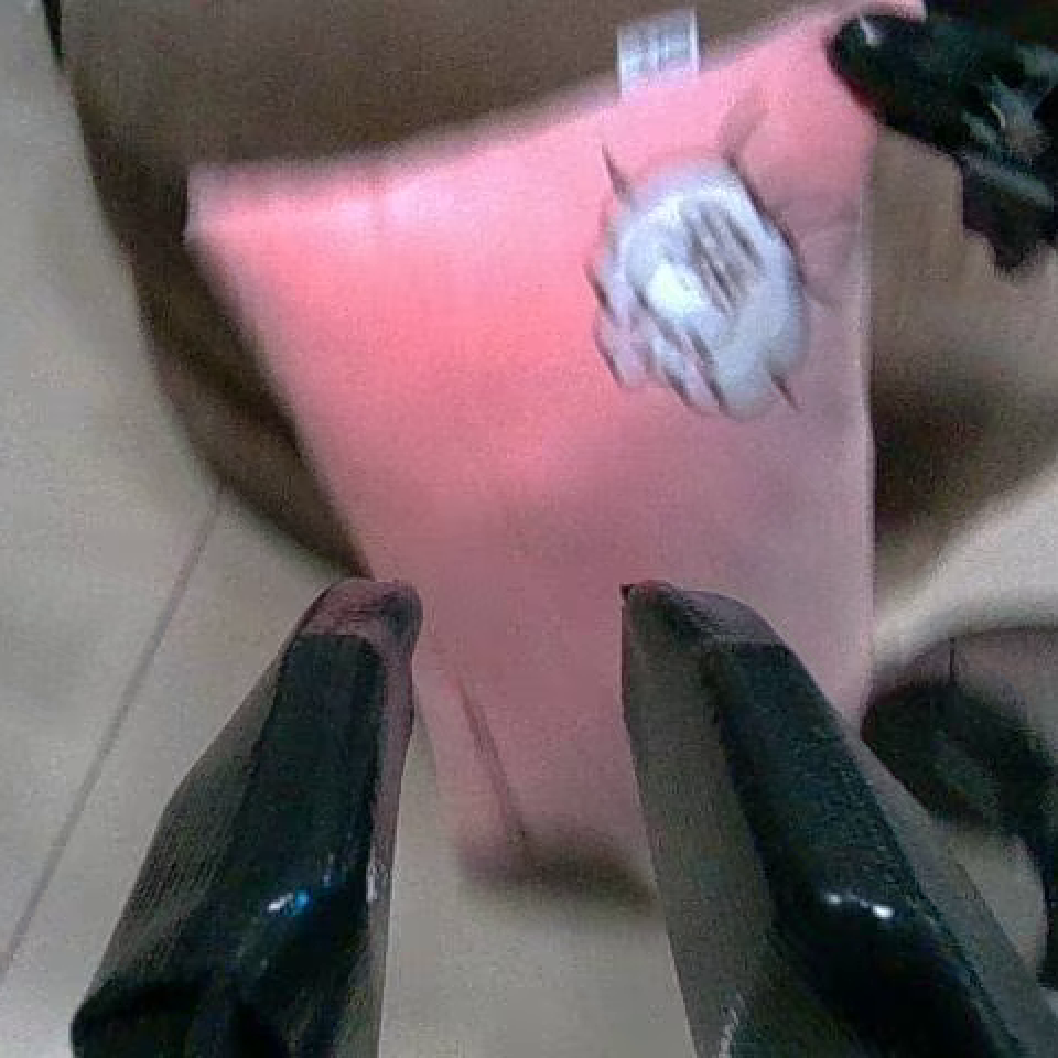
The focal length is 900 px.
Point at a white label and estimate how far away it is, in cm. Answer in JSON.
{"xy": [660, 45], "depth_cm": 35.0}
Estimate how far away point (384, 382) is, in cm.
37.8
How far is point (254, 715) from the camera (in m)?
0.071
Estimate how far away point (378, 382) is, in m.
0.379
